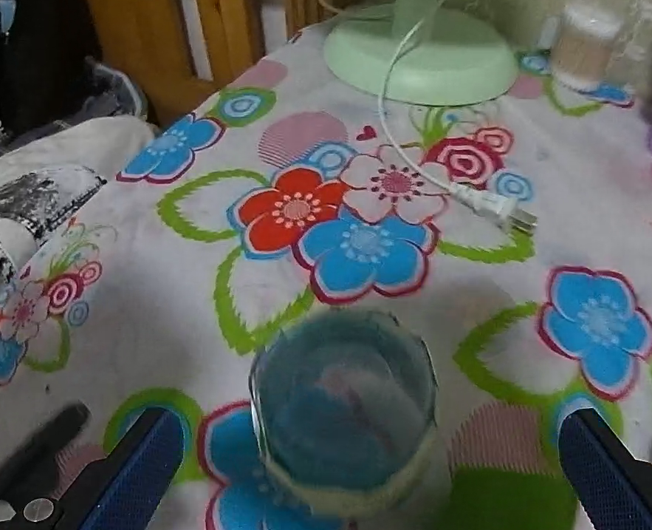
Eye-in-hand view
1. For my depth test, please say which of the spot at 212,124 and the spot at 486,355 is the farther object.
The spot at 212,124
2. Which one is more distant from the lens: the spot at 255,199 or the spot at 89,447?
The spot at 255,199
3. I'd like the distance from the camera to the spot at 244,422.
About 197 mm
